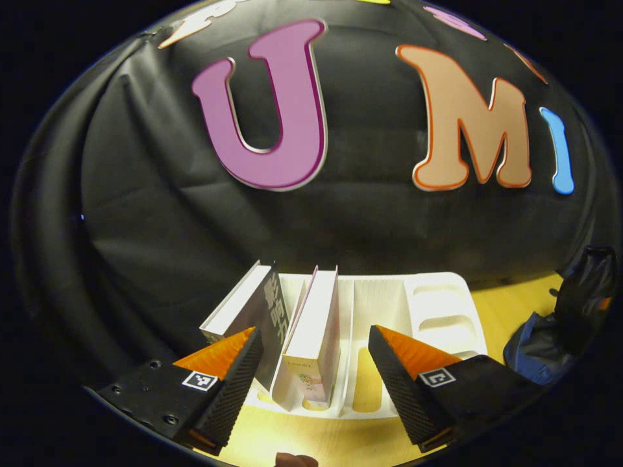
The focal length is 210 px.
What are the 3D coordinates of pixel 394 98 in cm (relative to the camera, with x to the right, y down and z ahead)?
(13.1, -24.5, 24.4)

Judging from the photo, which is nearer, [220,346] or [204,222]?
[220,346]

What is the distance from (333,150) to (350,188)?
78 millimetres

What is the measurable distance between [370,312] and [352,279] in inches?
3.47

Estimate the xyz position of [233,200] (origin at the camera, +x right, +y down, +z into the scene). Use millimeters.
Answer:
(-157, -75, 393)

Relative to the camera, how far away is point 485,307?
14.40 inches

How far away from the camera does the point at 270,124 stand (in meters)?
0.284

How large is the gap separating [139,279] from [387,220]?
599 mm

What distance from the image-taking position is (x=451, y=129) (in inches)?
9.46

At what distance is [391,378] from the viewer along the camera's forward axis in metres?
0.080

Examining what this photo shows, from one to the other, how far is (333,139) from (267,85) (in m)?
0.156

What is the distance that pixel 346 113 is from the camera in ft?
0.900

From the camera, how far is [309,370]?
0.458 feet

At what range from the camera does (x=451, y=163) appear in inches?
10.71

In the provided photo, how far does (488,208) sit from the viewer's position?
30.9cm

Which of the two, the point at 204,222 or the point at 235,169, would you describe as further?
the point at 204,222

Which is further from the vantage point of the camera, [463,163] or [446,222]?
[446,222]

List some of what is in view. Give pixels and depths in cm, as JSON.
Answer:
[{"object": "bookshelf", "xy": [418, 305], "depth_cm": 24.5}, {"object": "pink book", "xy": [314, 337], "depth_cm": 15.7}]
